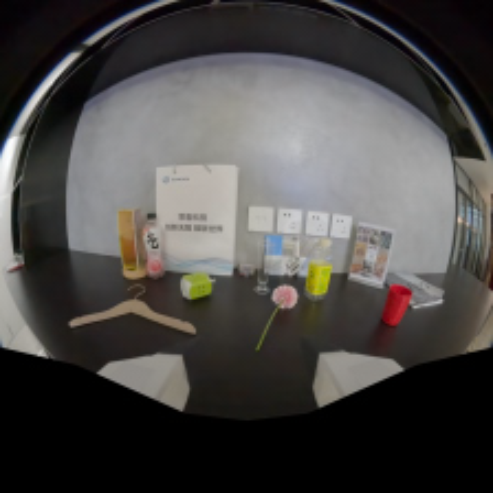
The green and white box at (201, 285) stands 0.055 meters high.
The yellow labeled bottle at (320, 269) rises 0.148 meters from the table.
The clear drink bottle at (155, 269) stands 0.194 meters high.
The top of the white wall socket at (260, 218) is 0.225 meters above the table.
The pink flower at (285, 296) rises 0.051 meters from the table.
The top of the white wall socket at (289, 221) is 0.221 meters above the table.
